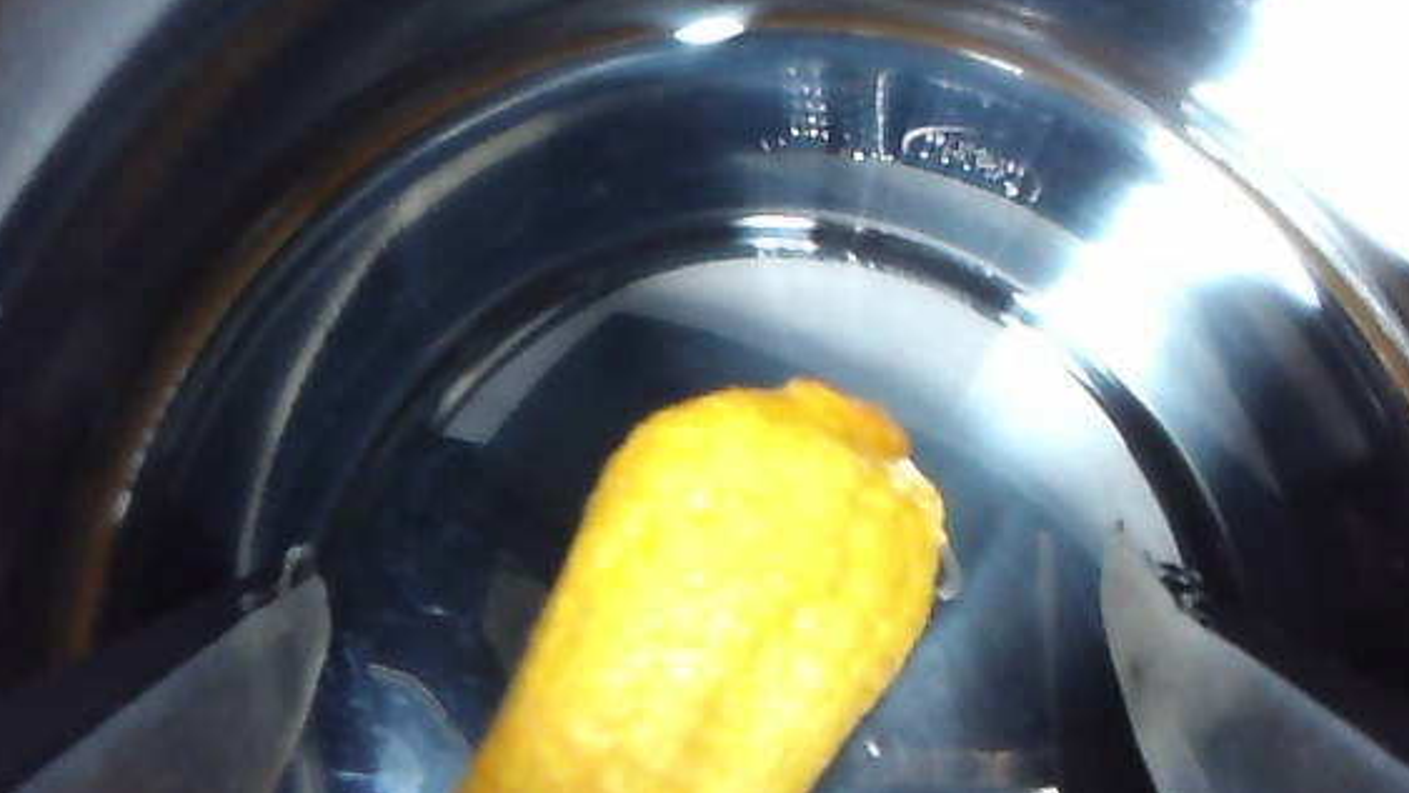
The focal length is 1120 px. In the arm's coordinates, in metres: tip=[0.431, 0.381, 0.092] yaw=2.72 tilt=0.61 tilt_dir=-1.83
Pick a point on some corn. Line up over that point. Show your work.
Corn: pixel (739, 604)
Where the gripper would land: (722, 581)
Offset right in the picture ≈ 0.005 m
Offset up in the picture ≈ -0.003 m
Picture right, in the arm's axes = (cos(yaw), sin(yaw)) = (cos(2.72), sin(2.72)) = (-0.912, 0.409)
Picture up, in the arm's axes = (-sin(yaw), cos(yaw)) = (-0.409, -0.912)
Move = offset right · picture right + offset up · picture up = 0.005 · (-0.912, 0.409) + (-0.003) · (-0.409, -0.912) = (-0.003, 0.005) m
Goal = tip + move = (0.431, 0.381) + (-0.003, 0.005) = (0.428, 0.386) m
Distance to move = √((-0.003)² + 0.005²) = 0.006 m
Lined up before the move (within 0.02 m)? 0.006 < 0.02, so yes
